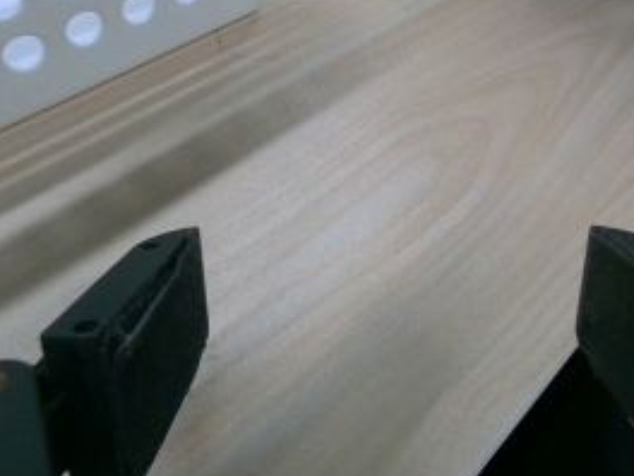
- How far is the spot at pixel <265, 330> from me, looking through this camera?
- About 12.0 centimeters.
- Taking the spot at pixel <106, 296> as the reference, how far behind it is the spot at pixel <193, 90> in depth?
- About 8.1 centimeters.
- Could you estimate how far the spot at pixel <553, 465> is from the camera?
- About 18.7 centimeters.
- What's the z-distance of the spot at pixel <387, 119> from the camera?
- About 15.5 centimeters.
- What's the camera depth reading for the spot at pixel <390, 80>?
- About 16.3 centimeters.
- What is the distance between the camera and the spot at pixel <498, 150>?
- About 15.6 centimeters.
